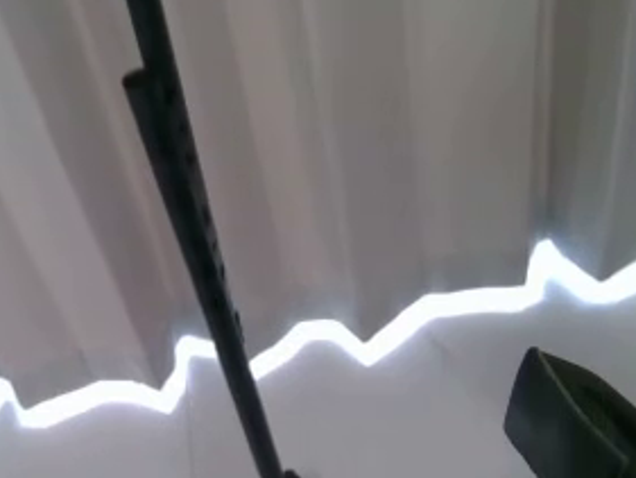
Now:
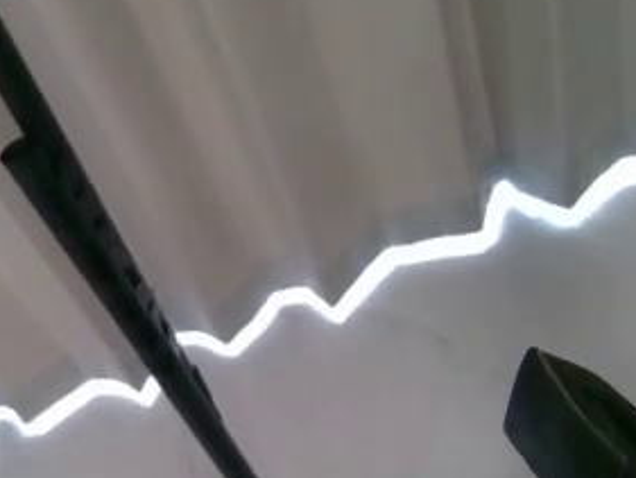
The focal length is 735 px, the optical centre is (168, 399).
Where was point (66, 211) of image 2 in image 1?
[170, 143]
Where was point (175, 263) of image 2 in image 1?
hidden
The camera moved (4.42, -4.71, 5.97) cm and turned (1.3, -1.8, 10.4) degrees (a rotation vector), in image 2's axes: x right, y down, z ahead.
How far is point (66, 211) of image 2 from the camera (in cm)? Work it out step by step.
Same point in image 1: (170, 143)
Lens distortion: small
With the camera's turn undone = (170, 143) rotated by (-1.3, 1.8, -10.4) degrees = (148, 163)
Shift in x = 148 - 66 = 82 px
Pixels from centre = 148 - 168 = -20 px
Depth = (focal length * move right - pixels from centre * move ahead) / shift = (735 * 4.42 - (-20) * 5.97) / 82 = (3248.7 - (-119.4)) / 82 = 3368.1 / 82 = 41.1 cm
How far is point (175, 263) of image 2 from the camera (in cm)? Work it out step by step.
Same point in image 1: hidden, so can't triangulate
Estimated depth ~ 104.8 cm
